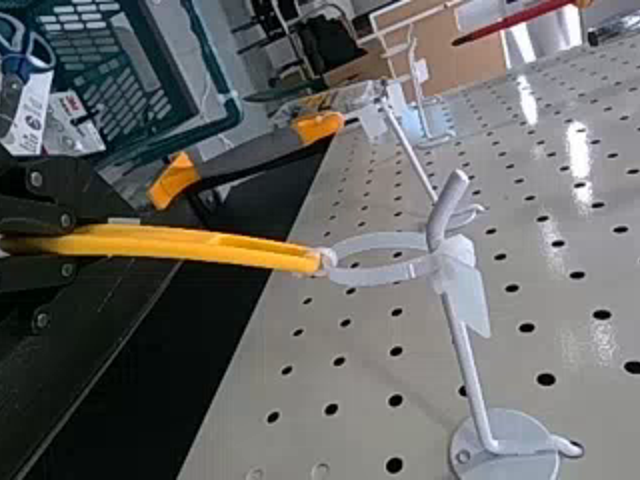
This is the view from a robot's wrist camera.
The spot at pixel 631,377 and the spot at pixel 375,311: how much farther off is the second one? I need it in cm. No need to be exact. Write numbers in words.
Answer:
nine centimetres
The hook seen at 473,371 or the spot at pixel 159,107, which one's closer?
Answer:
the hook seen at 473,371
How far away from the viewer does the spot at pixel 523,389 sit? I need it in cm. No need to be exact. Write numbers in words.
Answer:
sixteen centimetres
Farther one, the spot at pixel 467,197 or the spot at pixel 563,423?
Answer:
the spot at pixel 467,197
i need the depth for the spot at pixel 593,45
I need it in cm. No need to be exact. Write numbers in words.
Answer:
twenty-three centimetres
